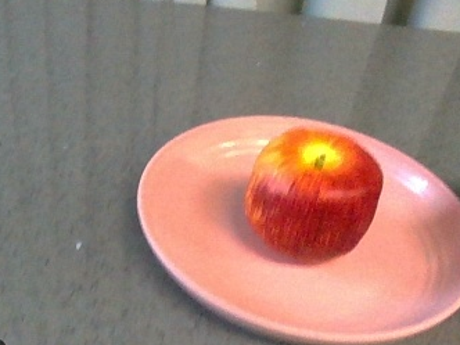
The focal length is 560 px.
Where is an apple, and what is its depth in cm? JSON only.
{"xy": [316, 183], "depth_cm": 27.2}
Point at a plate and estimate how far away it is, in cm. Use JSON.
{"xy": [412, 272], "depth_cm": 31.4}
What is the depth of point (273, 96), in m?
0.49
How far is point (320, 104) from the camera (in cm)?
48.4
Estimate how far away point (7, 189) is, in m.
0.35
